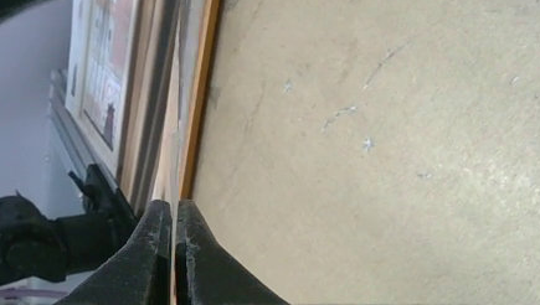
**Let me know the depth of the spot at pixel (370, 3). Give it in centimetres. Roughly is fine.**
The depth is 28 centimetres.

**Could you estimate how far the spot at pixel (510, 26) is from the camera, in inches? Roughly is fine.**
Looks like 9 inches.

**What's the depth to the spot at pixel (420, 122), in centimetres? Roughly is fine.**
Close to 27 centimetres.

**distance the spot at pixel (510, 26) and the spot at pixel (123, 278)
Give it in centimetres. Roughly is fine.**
It comes to 20 centimetres.

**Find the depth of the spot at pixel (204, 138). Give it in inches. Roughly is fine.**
Somewhere near 17 inches.

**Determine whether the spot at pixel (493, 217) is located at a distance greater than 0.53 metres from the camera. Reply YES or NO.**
NO

